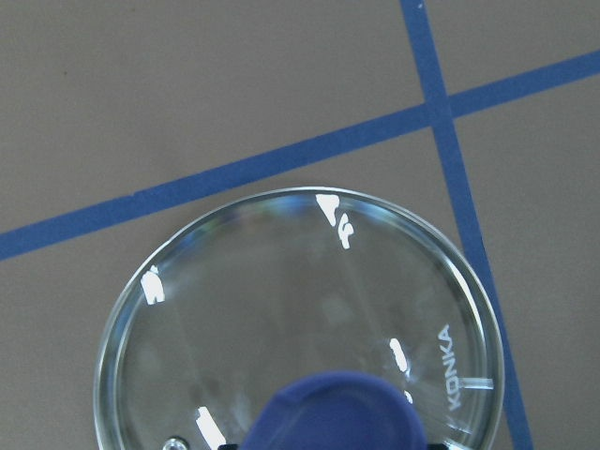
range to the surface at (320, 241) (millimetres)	187
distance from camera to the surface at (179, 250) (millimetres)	180
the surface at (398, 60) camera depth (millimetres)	183
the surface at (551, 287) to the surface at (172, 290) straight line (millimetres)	175
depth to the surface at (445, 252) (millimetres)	194
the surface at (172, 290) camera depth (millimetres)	182
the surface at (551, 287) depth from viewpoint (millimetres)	207
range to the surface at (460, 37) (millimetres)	186
